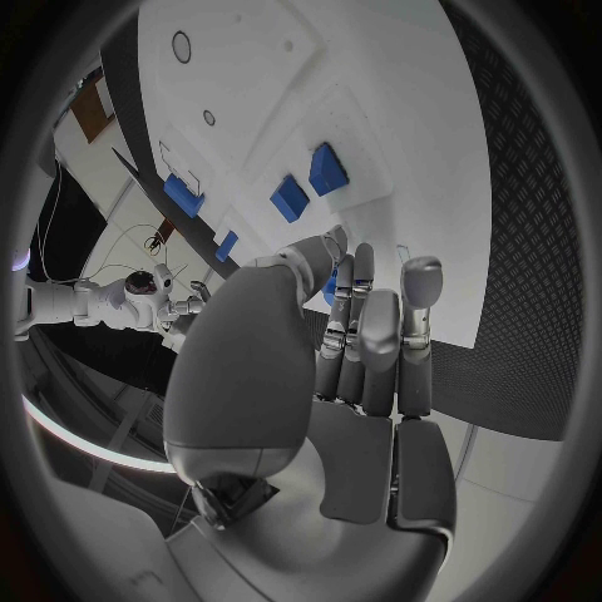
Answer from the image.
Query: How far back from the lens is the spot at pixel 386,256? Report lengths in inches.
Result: I'd say 4.7 inches.
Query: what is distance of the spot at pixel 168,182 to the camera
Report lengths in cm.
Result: That's 16.7 centimetres.
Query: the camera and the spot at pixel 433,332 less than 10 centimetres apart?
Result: No
